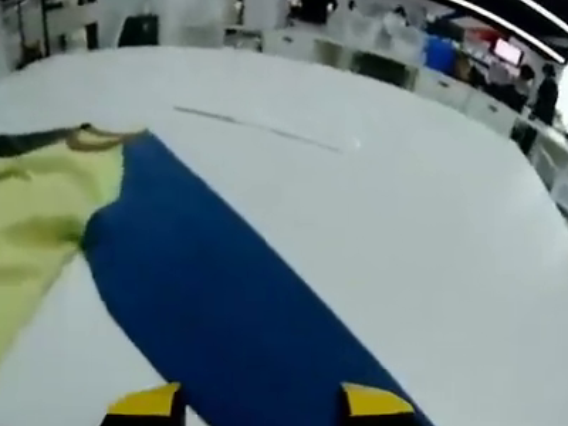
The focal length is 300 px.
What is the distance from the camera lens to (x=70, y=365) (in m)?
0.132

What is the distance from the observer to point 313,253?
23.5 cm

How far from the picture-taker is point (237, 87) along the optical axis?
1.887 feet

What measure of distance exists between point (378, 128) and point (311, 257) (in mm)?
346

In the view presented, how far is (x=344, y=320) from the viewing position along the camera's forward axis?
0.189m

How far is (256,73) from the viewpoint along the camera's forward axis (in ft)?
2.283

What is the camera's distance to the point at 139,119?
0.411 metres

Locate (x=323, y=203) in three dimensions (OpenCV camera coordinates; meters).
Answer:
(0.038, -0.009, 0.290)

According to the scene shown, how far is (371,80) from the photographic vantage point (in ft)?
2.729

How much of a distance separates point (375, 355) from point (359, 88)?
2.268ft

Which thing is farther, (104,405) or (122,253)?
(122,253)

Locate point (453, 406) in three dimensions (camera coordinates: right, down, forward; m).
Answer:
(0.116, 0.120, 0.144)

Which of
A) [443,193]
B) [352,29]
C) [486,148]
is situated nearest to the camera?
[443,193]

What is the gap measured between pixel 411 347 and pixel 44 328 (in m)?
0.254

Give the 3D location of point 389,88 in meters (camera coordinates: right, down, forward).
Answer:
(0.307, -0.367, 0.787)

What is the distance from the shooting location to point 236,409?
0.436 feet

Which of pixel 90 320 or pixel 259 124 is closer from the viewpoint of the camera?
pixel 90 320

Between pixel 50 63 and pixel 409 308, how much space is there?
5.745ft

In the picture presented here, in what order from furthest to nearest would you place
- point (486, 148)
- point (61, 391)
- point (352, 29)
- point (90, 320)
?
1. point (352, 29)
2. point (486, 148)
3. point (90, 320)
4. point (61, 391)

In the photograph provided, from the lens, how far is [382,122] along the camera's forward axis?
52.2 centimetres

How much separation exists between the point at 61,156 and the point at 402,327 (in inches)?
16.54

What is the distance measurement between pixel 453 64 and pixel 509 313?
2.238 meters

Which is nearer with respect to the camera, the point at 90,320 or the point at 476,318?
the point at 90,320
